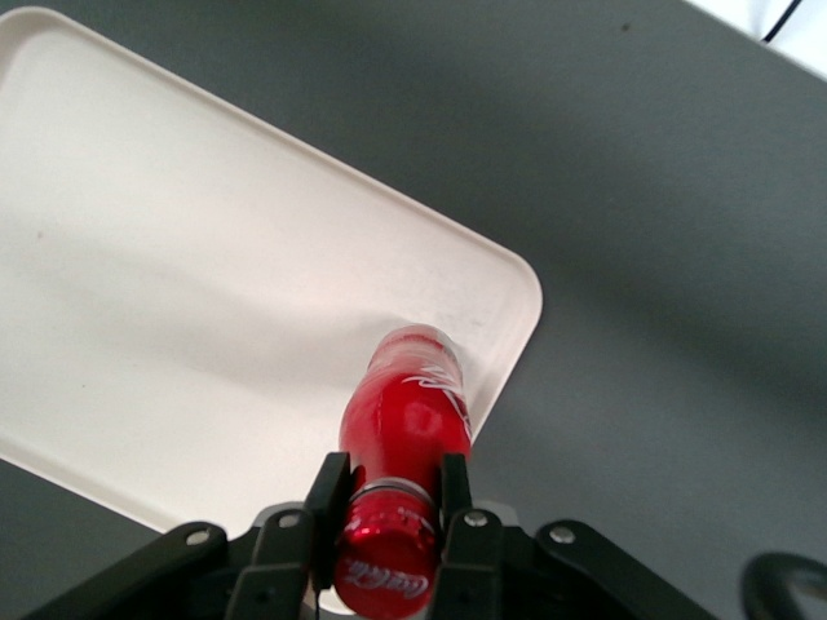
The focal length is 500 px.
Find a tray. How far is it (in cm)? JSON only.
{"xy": [208, 277], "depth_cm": 32.2}
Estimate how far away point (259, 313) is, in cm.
32.5
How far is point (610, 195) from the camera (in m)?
0.333
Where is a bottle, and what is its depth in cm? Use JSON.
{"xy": [406, 416], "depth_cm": 16.2}
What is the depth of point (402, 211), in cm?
32.5
